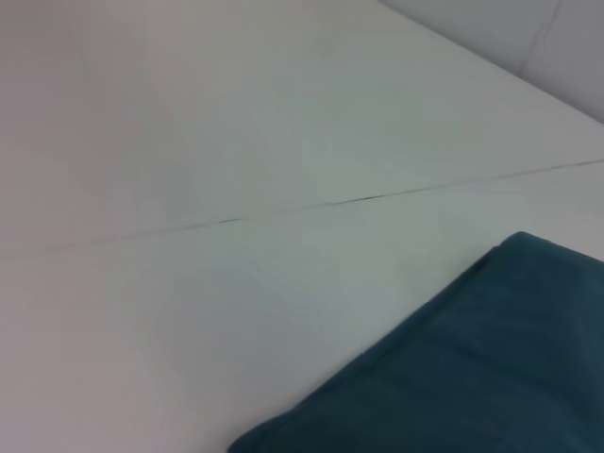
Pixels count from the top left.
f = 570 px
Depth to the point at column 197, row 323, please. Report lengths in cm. 27.4
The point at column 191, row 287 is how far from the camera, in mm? 293
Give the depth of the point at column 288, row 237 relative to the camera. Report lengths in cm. 35.2
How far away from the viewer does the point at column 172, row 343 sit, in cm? 26.0
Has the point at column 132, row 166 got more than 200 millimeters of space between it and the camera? Yes.
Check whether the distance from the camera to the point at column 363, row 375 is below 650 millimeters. Yes.
